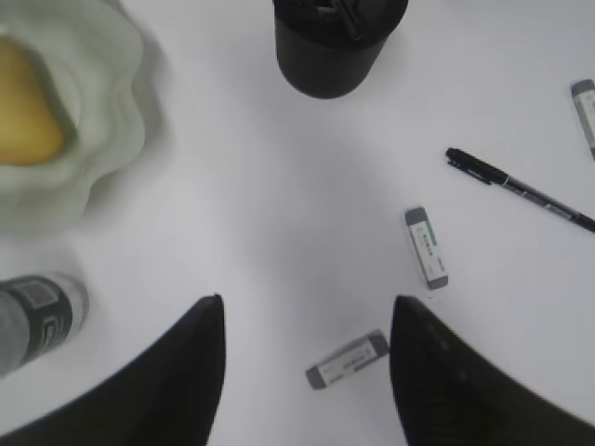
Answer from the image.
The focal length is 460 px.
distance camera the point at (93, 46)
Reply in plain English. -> Along the camera's viewing axis, the point at (93, 46) is 34.5 cm out.
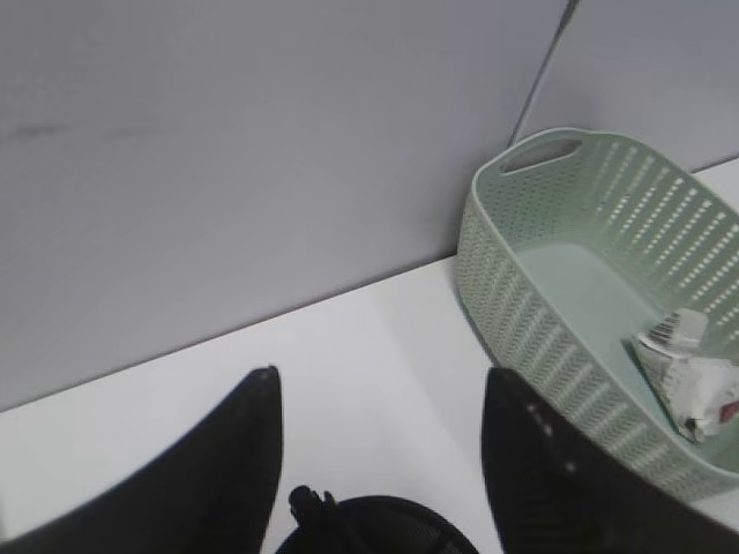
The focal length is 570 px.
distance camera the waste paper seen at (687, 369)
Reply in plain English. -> Along the camera's viewing axis, the waste paper seen at (687, 369) is 33.4 cm out.
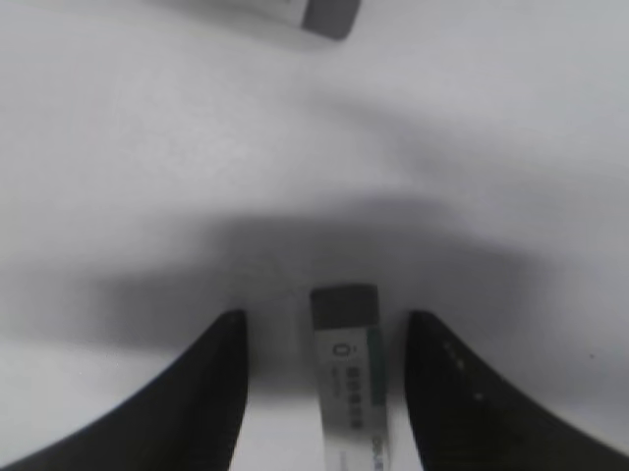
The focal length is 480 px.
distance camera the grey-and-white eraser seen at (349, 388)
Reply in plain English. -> Along the camera's viewing axis, the grey-and-white eraser seen at (349, 388) is 11.5 cm out.
